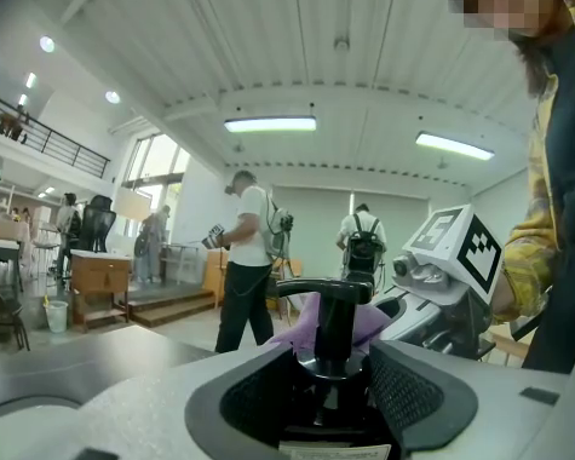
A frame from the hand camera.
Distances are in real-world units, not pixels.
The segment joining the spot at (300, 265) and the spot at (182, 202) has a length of 3.2 m.
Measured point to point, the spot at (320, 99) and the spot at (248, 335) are 3.0 m apart.
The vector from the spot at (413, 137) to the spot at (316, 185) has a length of 2.1 m.
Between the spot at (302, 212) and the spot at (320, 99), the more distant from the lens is the spot at (302, 212).
